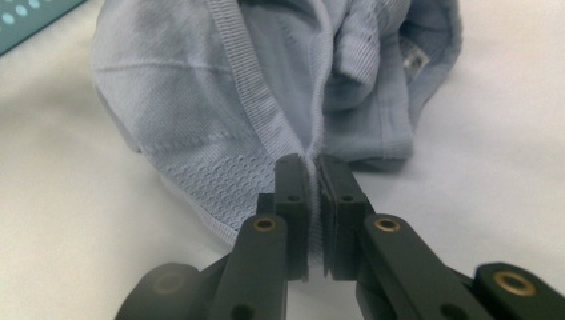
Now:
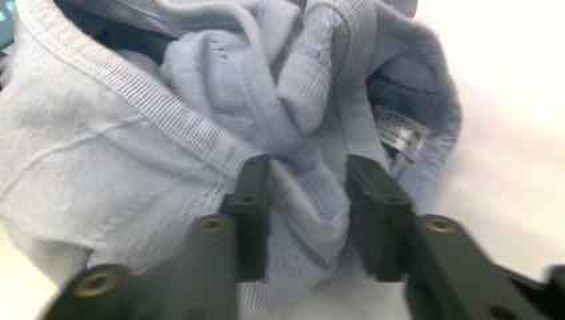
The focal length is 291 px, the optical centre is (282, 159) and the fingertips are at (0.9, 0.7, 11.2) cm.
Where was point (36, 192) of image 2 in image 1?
[126, 90]
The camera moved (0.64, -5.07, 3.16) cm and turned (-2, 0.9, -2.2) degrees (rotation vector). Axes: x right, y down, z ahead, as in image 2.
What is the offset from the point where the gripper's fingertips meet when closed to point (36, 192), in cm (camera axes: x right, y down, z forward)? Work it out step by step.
Same point in image 1: (126, 90)
Lens distortion: small
Corrected for the turn = (126, 90) rotated by (2, -0.9, 2.2) degrees = (122, 72)
Parallax in y = 72 − 192 = -120 px
Pixels from centre = 72 − 159 = -87 px
Depth = (focal length × move down − pixels from centre × move ahead) / parallax = (291 × (-5.07) − (-87) × 3.16) / (-120) = (-1475.37 − (-274.92)) / (-120) = -1200.45 / (-120) = 10.0 cm
Right of the camera = (x − centre x) × depth / focal length = (36 − 282) × 10.0 / 291 = -8.5 cm
Down from the camera = (y − centre y) × depth / focal length = (192 − 159) × 10.0 / 291 = 1.1 cm
Offset = (right, down, depth) − fingertips = (-8.5, 1.1, 10.0) − (0.9, 0.7, 11.2) = (-9.4, 0.4, -1.2) cm
Would the fingertips close on that exact spot? no
